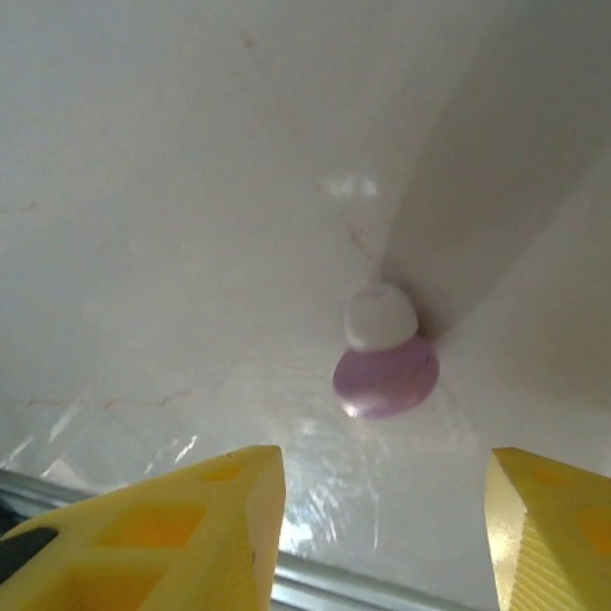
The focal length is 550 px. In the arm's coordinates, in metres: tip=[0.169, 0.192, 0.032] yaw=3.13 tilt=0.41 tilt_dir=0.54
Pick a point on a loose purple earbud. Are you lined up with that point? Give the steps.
Loose purple earbud: pixel (383, 361)
Spot straight below the gripper: (423, 382)
Error right in the picture ≈ -0.005 m
Error up in the picture ≈ 0.014 m
Picture right, in the arm's axes = (cos(yaw), sin(yaw)) = (cos(3.13), sin(3.13)) = (-1.000, 0.012)
Picture up, in the arm's axes = (-sin(yaw), cos(yaw)) = (-0.012, -1.000)
Move = error right · picture right + error up · picture up = -0.005 · (-1.000, 0.012) + 0.014 · (-0.012, -1.000) = (0.005, -0.014) m
New position = tip + move = (0.169, 0.192) + (0.005, -0.014) = (0.174, 0.178) m
Distance to move = √(0.005² + (-0.014)²) = 0.015 m
Lined up (within 0.02 m)? 0.015 < 0.02, so yes
